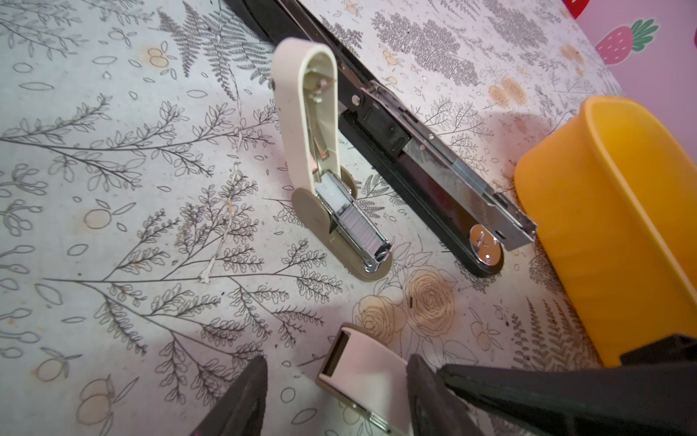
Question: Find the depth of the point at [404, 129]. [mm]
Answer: 153 mm

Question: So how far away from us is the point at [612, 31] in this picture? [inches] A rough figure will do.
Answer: 20 in

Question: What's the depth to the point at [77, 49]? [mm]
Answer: 129 mm

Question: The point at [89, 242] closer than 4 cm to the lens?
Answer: no

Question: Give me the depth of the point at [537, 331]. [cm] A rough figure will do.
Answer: 18 cm

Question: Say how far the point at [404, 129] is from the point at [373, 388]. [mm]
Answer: 132 mm

